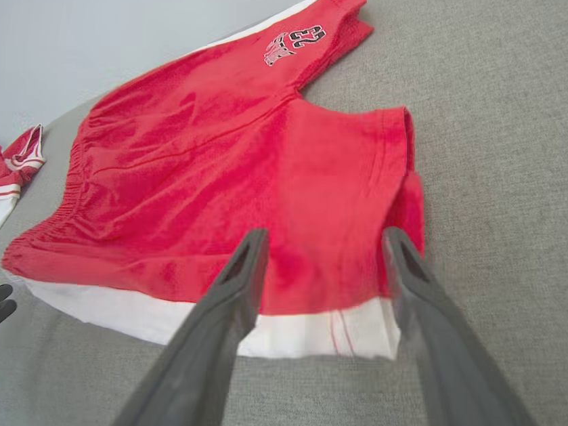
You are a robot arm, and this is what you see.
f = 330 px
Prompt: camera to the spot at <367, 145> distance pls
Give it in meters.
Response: approx. 0.18 m

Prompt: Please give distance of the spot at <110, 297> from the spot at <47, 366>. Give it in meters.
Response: approx. 0.10 m

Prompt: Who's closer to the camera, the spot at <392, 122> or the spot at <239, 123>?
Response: the spot at <392, 122>

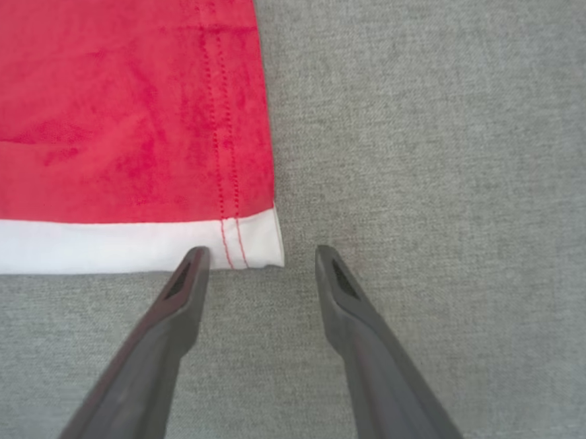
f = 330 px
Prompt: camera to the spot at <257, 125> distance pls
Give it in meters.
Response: approx. 0.11 m

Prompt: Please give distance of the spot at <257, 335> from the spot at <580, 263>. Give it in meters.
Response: approx. 0.10 m

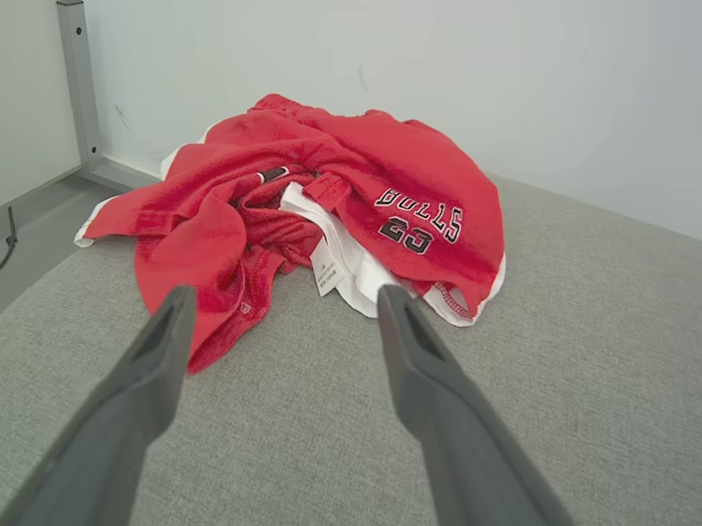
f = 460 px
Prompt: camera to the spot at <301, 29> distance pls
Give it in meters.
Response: approx. 0.64 m

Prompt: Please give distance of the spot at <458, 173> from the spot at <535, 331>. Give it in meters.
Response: approx. 0.11 m

